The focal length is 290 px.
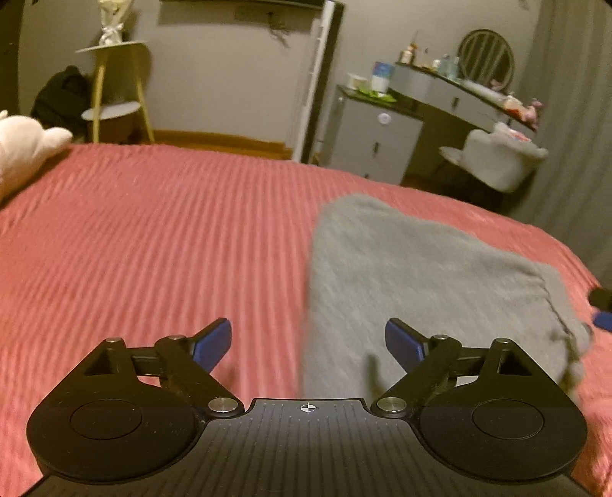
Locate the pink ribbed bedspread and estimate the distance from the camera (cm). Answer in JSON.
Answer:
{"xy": [161, 237], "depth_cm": 27.5}

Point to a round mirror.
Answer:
(486,57)

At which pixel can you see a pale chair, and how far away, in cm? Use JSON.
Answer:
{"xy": [497, 157], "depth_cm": 105.3}

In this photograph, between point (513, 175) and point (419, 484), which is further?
point (513, 175)

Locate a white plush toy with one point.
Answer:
(23, 149)

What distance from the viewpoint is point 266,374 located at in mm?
197

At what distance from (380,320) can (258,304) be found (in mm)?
103

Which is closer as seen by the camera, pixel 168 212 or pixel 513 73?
pixel 168 212

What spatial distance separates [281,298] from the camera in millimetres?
255

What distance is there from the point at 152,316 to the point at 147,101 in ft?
5.630

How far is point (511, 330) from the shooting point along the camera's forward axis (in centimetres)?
21.6

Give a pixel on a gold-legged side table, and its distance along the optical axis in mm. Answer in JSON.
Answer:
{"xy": [111, 111], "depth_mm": 1152}

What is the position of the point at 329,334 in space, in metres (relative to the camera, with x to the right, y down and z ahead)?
(0.014, 0.058, 0.198)

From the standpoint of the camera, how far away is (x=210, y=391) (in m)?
0.066

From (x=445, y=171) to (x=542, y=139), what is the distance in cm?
64.8

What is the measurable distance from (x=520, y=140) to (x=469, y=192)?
57.2 centimetres

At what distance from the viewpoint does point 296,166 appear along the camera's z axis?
465 millimetres

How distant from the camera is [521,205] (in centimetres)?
128.0

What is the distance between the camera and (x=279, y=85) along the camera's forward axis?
1.416 m

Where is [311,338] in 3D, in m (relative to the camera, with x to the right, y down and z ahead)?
(0.002, 0.061, 0.199)

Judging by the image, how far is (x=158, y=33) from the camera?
1.112 meters

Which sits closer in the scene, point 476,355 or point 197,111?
point 476,355
